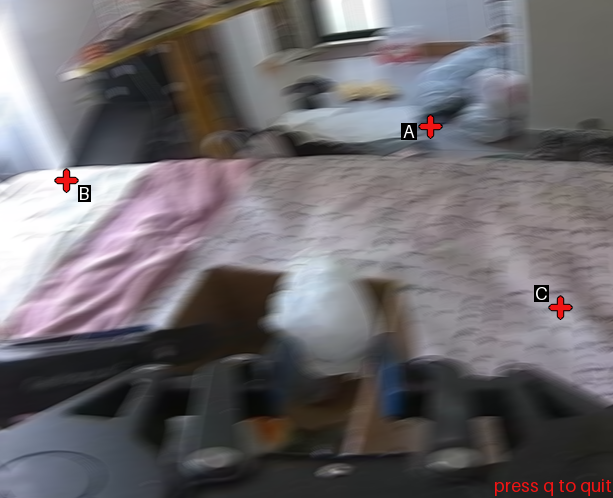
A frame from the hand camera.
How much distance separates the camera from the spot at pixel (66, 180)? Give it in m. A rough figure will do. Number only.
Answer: 0.91
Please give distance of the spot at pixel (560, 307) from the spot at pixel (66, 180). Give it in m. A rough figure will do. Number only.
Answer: 1.06
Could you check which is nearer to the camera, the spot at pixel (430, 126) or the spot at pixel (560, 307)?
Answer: spot at pixel (560, 307)
